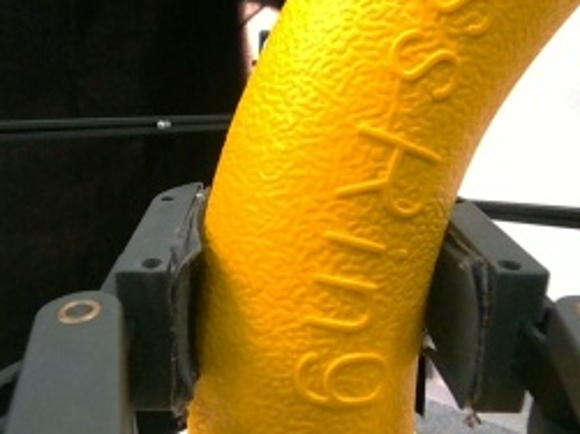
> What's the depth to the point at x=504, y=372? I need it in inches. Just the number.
3.0
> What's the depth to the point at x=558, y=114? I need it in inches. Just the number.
58.0
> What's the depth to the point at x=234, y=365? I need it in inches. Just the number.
3.1
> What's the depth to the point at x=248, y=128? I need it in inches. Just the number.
3.1
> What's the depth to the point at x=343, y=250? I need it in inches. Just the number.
2.9
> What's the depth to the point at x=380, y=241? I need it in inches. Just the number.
2.9
